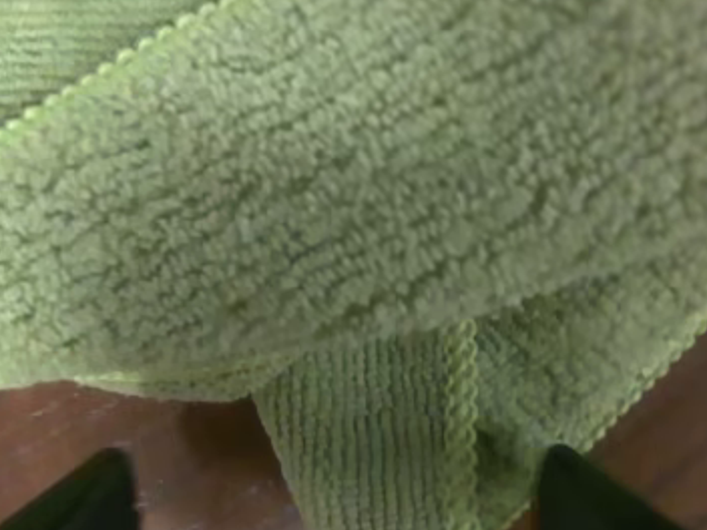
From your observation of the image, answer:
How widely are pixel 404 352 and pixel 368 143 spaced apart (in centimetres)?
3.4

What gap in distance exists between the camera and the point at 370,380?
0.092m

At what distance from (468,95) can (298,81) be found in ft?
0.060

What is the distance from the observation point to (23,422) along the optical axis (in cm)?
11.2

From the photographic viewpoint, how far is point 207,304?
73mm

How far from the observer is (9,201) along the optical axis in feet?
0.249

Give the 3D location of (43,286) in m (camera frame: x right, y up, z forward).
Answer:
(-0.037, -0.002, 0.076)

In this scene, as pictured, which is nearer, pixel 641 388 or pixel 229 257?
pixel 229 257

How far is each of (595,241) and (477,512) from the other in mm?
46

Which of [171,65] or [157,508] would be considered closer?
[171,65]

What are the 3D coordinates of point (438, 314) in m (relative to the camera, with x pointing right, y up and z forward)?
(0.010, -0.005, 0.074)

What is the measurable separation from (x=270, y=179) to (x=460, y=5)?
0.027m

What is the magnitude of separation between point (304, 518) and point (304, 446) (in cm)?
1.1

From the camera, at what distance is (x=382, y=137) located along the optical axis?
6.9cm

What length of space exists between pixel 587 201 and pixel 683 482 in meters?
0.054

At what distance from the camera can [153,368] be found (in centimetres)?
8.0

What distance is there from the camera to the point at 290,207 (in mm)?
71

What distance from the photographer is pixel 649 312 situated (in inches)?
3.64

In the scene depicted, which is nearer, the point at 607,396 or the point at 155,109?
the point at 155,109

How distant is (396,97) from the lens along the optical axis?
68mm

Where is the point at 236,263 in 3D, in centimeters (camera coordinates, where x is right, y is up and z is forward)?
(-1.3, 0.0, 7.2)
